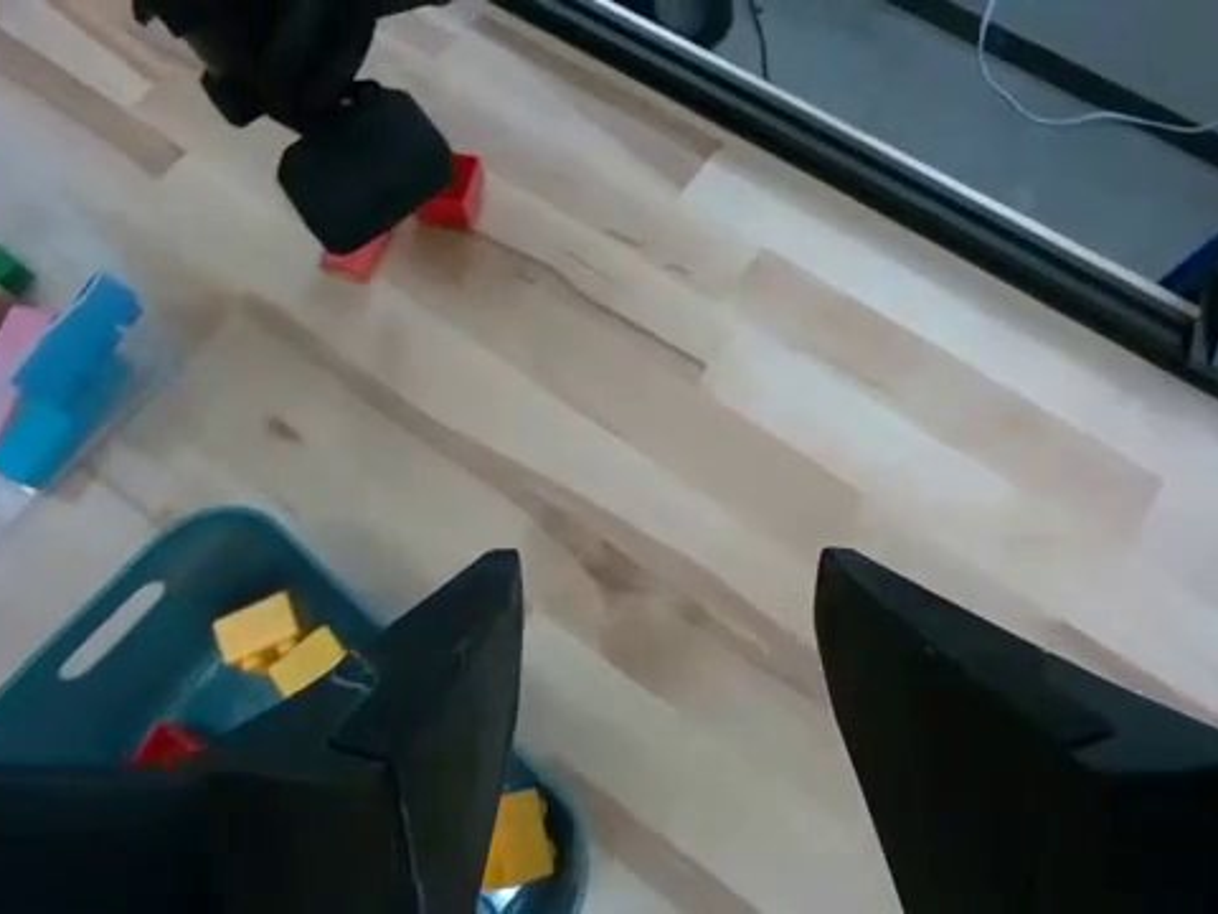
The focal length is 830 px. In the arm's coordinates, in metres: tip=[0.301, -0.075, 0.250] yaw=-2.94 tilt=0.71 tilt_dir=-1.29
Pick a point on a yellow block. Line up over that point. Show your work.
Yellow block: pixel (521, 861)
Where the gripper would land: (678, 702)
Gap right in the image ≈ -0.060 m
Gap up in the image ≈ -0.060 m
Image right, in the arm's axes = (cos(yaw), sin(yaw)) = (cos(-2.94), sin(-2.94)) = (-0.980, -0.200)
Image up, in the arm's axes = (-sin(yaw), cos(yaw)) = (0.200, -0.980)
Move = gap right * image right + gap up * image up = -0.060 * (-0.980, -0.200) + (-0.060) * (0.200, -0.980) = (0.047, 0.071) m
Target = tip + move = (0.301, -0.075) + (0.047, 0.071) = (0.348, -0.004) m
Distance to move = sqrt(0.047^2 + 0.071^2) = 0.085 m
Lined up before the move (within 0.02 m)? 0.085 >= 0.02, so no
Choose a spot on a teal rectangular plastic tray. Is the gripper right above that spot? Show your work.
Teal rectangular plastic tray: pixel (64, 719)
Where the gripper would land: (678, 702)
Gap right in the image ≈ -0.235 m
Gap up in the image ≈ -0.010 m
Image right, in the arm's axes = (cos(yaw), sin(yaw)) = (cos(-2.94), sin(-2.94)) = (-0.980, -0.200)
Image up, in the arm's axes = (-sin(yaw), cos(yaw)) = (0.200, -0.980)
Move = gap right * image right + gap up * image up = -0.235 * (-0.980, -0.200) + (-0.010) * (0.200, -0.980) = (0.228, 0.057) m
Target = tip + move = (0.301, -0.075) + (0.228, 0.057) = (0.529, -0.018) m
Distance to move = sqrt(0.228^2 + 0.057^2) = 0.235 m
Lined up (within 0.02 m)? 0.235 >= 0.02, so no
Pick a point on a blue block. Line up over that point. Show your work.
Blue block: pixel (69, 356)
Where the gripper would land: (678, 702)
Gap right in the image ≈ -0.272 m
Gap up in the image ≈ 0.147 m
Image right, in the arm's axes = (cos(yaw), sin(yaw)) = (cos(-2.94), sin(-2.94)) = (-0.980, -0.200)
Image up, in the arm's axes = (-sin(yaw), cos(yaw)) = (0.200, -0.980)
Move = gap right * image right + gap up * image up = -0.272 * (-0.980, -0.200) + 0.147 * (0.200, -0.980) = (0.296, -0.090) m
Target = tip + move = (0.301, -0.075) + (0.296, -0.090) = (0.597, -0.165) m
Distance to move = sqrt(0.296^2 + (-0.090)^2) = 0.309 m
Lined up before the move (within 0.02 m)? 0.309 >= 0.02, so no
